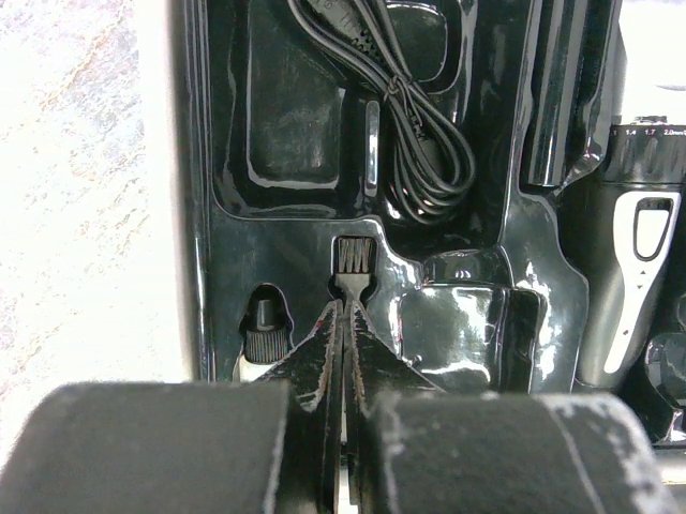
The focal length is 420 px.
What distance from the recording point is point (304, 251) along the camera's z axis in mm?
141

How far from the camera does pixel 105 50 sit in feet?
0.553

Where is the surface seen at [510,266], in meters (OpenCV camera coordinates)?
(0.058, 0.003, 0.152)

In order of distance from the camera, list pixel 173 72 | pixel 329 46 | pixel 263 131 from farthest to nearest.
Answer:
pixel 263 131 → pixel 329 46 → pixel 173 72

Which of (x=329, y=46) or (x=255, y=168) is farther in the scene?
(x=255, y=168)

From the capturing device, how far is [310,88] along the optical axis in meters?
0.169

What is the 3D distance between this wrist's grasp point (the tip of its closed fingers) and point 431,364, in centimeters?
4.7

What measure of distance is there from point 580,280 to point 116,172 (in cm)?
19.3

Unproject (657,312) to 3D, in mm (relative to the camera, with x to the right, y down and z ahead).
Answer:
(124, 22, 167)

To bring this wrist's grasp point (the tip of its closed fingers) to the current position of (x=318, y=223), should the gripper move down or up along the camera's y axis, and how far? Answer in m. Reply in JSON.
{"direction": "up", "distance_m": 0.030}

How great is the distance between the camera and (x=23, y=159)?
0.175m

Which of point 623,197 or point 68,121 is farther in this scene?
point 68,121

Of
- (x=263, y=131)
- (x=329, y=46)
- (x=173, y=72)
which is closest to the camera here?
(x=173, y=72)

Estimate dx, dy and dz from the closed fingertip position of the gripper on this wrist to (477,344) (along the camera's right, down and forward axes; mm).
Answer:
(53, 16, 20)

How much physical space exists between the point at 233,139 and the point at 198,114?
0.033m

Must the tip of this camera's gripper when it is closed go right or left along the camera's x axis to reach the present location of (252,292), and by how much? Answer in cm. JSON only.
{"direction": "left", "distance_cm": 3.1}

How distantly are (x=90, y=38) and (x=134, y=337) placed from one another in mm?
130

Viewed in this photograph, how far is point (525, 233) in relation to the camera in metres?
0.149

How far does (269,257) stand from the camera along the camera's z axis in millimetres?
141

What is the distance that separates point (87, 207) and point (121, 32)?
0.074m

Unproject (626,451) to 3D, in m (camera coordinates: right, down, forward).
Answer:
(0.021, 0.014, 0.031)

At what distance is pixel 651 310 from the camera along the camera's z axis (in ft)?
0.539

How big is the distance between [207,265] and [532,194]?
11.4cm

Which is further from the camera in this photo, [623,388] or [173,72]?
[623,388]

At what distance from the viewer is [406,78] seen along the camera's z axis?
0.503 ft

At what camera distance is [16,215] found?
0.592 ft

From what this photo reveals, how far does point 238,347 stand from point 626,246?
14.6 centimetres
